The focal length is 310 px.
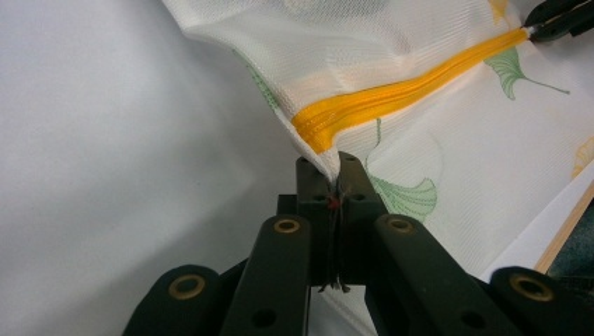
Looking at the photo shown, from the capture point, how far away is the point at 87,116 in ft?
0.379

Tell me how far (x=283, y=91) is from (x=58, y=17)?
103 mm

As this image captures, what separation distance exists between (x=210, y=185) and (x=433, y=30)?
0.165 m

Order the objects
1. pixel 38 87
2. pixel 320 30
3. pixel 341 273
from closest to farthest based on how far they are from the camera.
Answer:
pixel 341 273
pixel 38 87
pixel 320 30

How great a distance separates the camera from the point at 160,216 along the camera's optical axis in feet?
0.361

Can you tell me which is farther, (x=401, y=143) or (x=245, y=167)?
(x=401, y=143)

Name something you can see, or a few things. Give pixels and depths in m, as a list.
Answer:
- orange zipper (399, 90): 0.167 m

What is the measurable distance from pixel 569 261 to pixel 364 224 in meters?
0.289

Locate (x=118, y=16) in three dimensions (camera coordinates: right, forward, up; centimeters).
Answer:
(-8.0, 13.5, 6.8)

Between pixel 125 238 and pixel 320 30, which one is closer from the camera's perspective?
pixel 125 238

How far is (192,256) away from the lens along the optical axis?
0.359 ft

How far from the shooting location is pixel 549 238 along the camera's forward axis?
18.9cm

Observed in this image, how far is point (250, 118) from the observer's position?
4.68 inches

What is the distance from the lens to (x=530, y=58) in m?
0.237

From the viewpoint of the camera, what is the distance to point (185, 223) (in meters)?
0.112

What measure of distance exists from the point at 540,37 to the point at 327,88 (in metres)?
0.221

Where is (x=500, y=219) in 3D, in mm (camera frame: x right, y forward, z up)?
(119, 177, -30)

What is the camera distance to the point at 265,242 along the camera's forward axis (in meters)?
0.066
